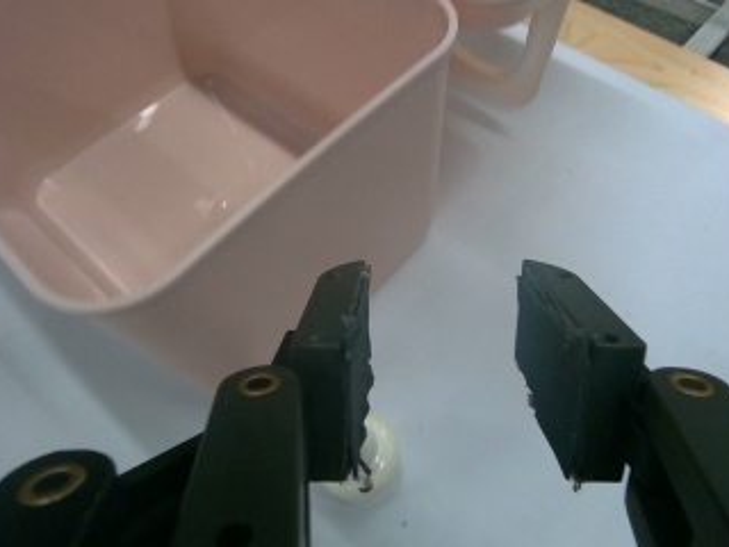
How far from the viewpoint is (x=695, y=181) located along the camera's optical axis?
10.94 inches

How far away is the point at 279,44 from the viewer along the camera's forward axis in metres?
0.281

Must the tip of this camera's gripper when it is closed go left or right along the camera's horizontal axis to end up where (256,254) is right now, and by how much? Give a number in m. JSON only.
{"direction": "left", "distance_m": 0.049}

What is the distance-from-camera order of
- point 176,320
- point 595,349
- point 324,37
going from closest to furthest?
1. point 595,349
2. point 176,320
3. point 324,37

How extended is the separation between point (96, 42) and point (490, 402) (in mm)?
292

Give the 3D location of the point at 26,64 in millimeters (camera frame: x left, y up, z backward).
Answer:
(177, 110, -273)

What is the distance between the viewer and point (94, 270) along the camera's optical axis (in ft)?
0.926

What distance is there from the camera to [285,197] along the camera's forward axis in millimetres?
141

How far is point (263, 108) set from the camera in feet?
1.074

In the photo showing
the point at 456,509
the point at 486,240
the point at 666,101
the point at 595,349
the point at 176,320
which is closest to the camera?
the point at 595,349

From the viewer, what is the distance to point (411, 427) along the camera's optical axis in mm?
228

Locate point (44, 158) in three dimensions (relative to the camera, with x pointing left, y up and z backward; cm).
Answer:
(18.9, 6.8, -30.7)

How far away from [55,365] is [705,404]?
0.921 feet

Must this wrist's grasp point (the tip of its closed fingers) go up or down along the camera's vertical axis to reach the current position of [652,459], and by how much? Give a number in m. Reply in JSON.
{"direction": "down", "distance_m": 0.019}

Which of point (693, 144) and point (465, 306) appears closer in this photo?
point (465, 306)

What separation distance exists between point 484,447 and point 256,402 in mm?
177

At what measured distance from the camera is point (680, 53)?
357mm

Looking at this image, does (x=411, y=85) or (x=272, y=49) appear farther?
(x=272, y=49)

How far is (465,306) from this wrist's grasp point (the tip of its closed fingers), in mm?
146

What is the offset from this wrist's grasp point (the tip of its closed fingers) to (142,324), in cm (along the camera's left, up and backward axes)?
(7.6, -0.7, -2.4)

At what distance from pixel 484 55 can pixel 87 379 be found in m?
0.310

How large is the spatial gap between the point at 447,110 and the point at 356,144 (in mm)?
185

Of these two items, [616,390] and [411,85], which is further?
[411,85]

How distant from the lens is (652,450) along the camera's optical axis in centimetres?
6.5

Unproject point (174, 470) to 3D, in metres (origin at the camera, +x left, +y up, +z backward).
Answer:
(0.025, -0.026, -0.068)

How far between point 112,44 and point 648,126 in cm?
32.8

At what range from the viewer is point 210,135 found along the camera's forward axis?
12.63 inches
